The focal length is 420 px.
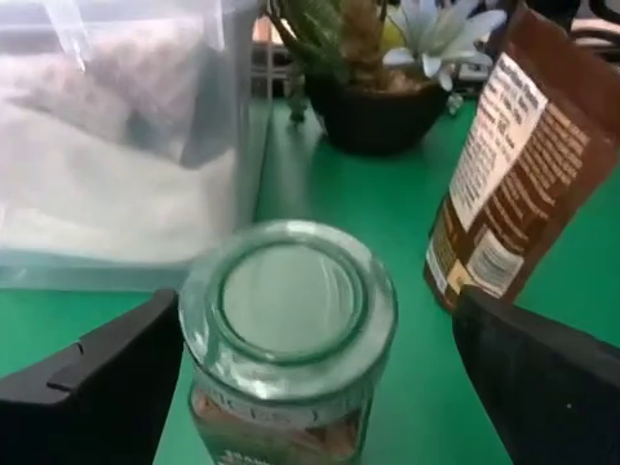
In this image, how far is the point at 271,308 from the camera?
0.08 m

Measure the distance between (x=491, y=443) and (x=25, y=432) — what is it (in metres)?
0.17

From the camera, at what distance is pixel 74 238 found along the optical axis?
17.7 cm

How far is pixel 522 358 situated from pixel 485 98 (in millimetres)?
124

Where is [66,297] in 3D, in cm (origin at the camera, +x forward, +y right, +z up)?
(21.4, -13.0, -3.5)

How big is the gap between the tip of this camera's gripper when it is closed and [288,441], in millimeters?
35

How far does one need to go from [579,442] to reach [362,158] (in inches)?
9.83

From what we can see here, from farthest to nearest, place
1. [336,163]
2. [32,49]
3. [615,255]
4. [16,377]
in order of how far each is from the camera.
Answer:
[336,163] > [615,255] > [32,49] > [16,377]

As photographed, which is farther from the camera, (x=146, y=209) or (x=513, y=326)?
(x=146, y=209)

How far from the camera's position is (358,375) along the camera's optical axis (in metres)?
0.07

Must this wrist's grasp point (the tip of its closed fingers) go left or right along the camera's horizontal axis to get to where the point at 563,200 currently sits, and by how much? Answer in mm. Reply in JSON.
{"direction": "right", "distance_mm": 77}

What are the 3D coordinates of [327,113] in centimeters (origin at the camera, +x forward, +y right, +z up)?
(28.1, 1.1, 8.0)

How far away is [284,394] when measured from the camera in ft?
0.23

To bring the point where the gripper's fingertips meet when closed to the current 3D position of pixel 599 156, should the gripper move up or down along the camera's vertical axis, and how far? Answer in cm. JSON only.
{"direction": "up", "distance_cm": 4.2}

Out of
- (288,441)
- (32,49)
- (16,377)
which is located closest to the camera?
(16,377)

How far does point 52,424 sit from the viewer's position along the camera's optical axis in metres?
0.05

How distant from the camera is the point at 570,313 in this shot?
0.21 metres

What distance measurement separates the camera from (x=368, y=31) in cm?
23.3

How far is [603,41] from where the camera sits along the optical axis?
0.36 metres

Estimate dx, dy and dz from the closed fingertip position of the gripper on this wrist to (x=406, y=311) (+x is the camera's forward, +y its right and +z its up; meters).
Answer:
(0.102, 0.045, -0.019)

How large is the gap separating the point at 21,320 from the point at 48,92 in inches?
5.00

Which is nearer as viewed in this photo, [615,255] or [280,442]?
[280,442]

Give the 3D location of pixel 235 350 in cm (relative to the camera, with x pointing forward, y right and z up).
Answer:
(7.6, -1.4, -2.2)

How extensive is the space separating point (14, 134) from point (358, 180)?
19.8 centimetres

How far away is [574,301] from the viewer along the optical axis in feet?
0.71

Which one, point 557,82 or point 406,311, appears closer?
point 557,82

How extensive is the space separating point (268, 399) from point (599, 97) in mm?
122
